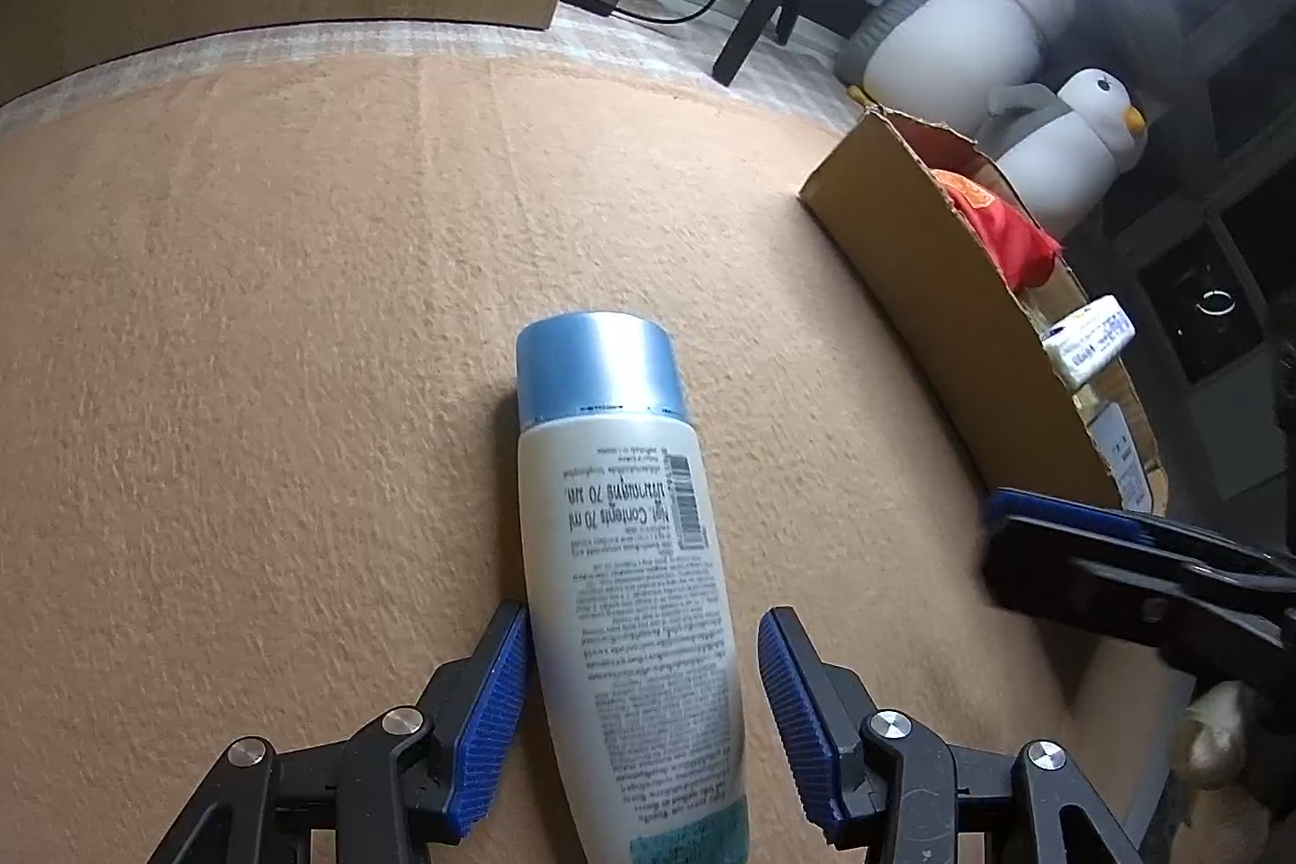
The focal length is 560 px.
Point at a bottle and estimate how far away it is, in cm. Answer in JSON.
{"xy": [627, 619], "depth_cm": 10.9}
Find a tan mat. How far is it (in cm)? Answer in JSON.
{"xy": [193, 393], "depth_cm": 10.8}
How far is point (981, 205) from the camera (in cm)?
22.8
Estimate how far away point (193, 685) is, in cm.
8.7
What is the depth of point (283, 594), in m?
0.105
